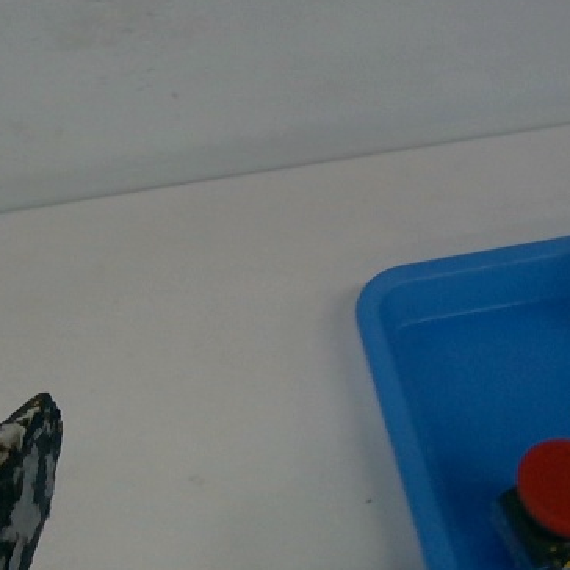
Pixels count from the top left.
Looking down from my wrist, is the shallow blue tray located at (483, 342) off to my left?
No
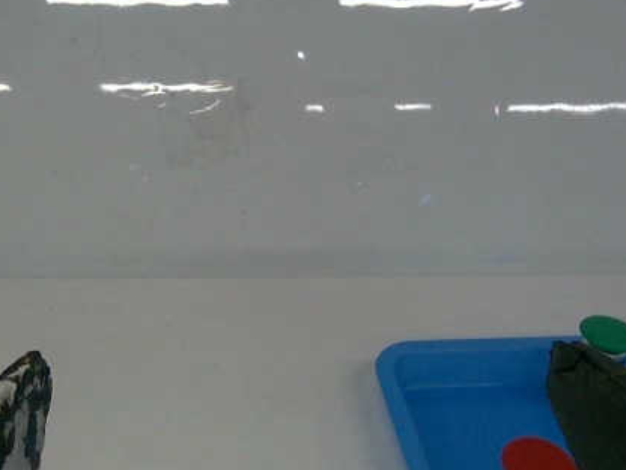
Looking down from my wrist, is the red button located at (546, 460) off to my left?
No
